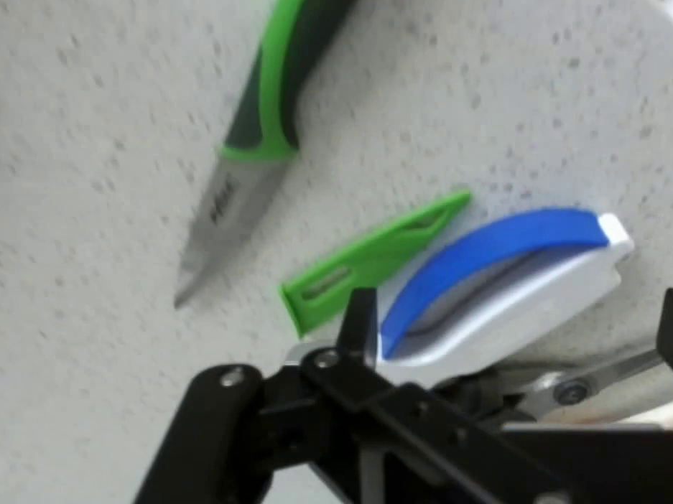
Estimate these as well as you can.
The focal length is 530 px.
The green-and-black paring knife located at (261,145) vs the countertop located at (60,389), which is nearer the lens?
The green-and-black paring knife is closest.
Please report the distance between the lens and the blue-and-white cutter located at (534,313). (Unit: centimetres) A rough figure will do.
The camera is 23 centimetres from the blue-and-white cutter located at (534,313).
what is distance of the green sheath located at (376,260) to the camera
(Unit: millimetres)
Roughly 224 millimetres.
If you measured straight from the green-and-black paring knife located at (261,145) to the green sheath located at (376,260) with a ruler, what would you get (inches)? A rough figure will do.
I get 3 inches.
